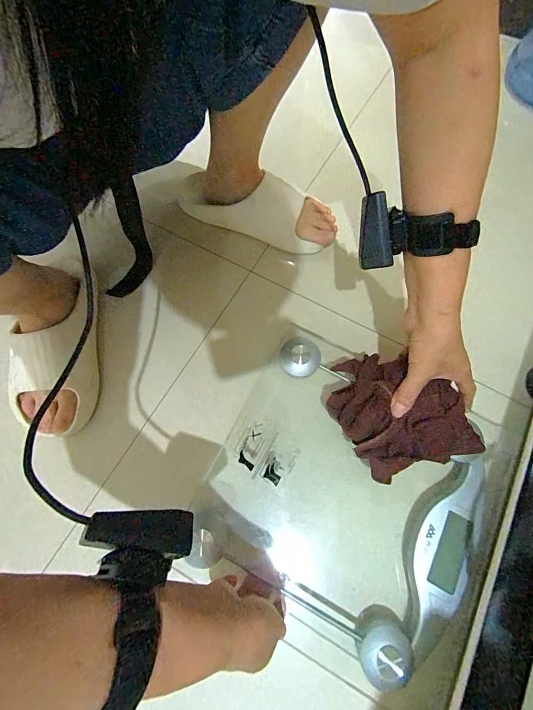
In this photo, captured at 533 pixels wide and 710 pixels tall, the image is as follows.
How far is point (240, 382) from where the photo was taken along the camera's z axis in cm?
47.0

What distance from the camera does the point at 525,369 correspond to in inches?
17.88

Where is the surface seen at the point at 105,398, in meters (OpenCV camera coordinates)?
(-0.223, 0.058, 0.477)

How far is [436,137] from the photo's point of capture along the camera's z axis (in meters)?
0.25

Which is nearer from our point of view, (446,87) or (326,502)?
(446,87)

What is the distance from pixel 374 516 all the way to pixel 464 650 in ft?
0.44

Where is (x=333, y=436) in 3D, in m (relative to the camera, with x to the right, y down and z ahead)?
(0.089, 0.106, 0.441)

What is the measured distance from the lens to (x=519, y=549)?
0.33 metres

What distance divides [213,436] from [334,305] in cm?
25.6

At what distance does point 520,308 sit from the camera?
0.49 metres

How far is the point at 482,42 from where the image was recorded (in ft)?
0.68

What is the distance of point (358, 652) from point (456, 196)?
0.45m

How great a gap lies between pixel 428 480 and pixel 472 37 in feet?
1.39

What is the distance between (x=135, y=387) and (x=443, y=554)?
0.42m

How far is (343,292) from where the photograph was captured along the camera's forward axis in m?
0.51

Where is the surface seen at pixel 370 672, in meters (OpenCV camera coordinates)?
(0.101, 0.305, 0.337)

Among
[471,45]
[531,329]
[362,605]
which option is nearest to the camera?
[471,45]

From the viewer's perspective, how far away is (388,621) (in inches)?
14.15

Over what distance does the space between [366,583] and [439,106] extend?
46.9cm

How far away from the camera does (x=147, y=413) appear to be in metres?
0.47

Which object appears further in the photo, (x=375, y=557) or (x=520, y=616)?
(x=375, y=557)

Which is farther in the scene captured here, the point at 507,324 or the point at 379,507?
the point at 507,324

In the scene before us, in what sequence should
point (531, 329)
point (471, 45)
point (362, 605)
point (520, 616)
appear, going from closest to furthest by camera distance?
1. point (471, 45)
2. point (520, 616)
3. point (362, 605)
4. point (531, 329)
